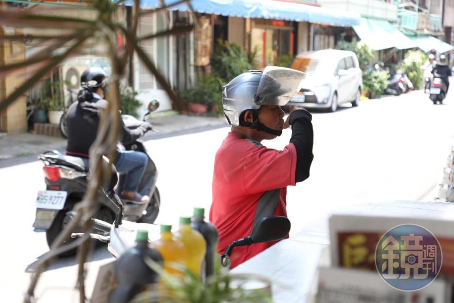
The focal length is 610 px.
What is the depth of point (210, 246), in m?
1.59
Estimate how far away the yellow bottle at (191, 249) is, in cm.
143.4
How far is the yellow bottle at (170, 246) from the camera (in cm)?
136.9
